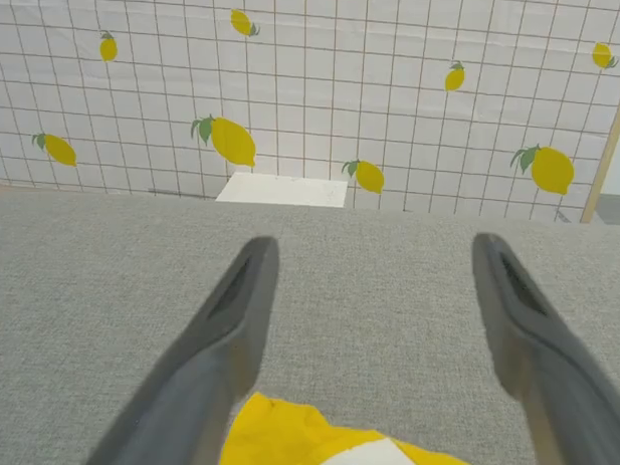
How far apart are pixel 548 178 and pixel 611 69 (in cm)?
21.1

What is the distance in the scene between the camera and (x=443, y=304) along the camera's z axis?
29.3 centimetres

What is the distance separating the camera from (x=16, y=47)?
0.876 meters

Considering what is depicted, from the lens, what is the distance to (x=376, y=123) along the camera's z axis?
0.856 metres

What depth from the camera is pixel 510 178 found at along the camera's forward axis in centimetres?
87.5

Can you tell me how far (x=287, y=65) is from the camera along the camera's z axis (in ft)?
2.705

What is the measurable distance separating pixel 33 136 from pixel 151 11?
0.359 meters

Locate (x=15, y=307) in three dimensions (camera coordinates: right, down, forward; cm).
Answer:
(-16.8, 4.3, 29.5)

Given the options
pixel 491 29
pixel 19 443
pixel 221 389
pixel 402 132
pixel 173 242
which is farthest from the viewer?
pixel 402 132

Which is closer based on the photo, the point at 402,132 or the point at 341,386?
the point at 341,386

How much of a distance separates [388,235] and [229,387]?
0.301m

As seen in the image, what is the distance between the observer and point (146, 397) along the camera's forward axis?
7.1 cm

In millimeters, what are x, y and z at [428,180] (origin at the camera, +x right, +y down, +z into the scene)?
(223, -100, 901)

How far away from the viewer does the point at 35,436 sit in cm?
22.3

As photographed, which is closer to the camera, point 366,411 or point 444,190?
point 366,411

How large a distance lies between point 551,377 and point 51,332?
27.2 centimetres

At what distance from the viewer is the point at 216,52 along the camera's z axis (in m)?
0.829
